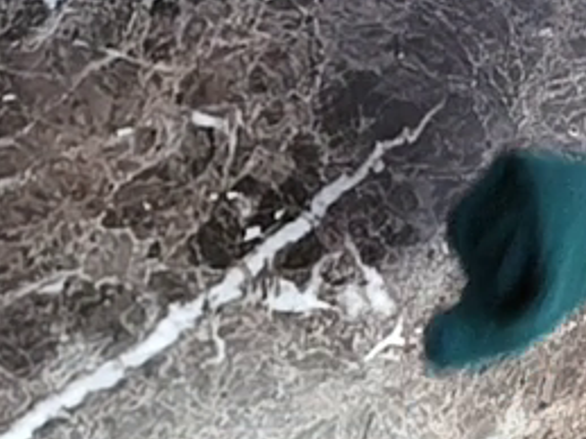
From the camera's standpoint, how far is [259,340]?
0.700ft

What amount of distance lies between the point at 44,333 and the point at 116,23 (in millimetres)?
85

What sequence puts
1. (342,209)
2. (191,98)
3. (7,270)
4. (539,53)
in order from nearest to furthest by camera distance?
1. (7,270)
2. (191,98)
3. (342,209)
4. (539,53)

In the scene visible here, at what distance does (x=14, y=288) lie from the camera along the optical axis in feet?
0.59

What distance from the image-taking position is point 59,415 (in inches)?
7.21

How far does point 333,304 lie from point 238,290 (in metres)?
0.03

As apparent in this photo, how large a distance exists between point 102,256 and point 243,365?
4.9 cm

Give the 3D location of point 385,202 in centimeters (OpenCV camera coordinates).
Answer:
(2.9, -0.5, 24.1)

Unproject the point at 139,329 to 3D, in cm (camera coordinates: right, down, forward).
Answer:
(-3.9, 2.9, 19.6)

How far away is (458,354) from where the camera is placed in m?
0.17

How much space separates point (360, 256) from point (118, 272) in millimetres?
75

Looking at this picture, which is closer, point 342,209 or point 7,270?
point 7,270

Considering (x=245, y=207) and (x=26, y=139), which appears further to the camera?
(x=245, y=207)

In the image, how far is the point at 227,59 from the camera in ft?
0.72

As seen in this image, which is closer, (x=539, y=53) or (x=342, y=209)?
(x=342, y=209)

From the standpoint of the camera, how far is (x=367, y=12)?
247mm

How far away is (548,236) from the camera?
0.502 ft

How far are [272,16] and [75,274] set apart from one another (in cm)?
9.7

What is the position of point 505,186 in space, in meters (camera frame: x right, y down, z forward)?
(0.045, -0.006, 0.160)

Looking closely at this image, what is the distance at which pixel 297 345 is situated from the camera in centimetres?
21.9

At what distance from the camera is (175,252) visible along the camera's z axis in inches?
8.02

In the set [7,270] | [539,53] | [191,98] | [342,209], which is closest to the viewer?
[7,270]

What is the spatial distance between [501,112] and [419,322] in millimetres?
83
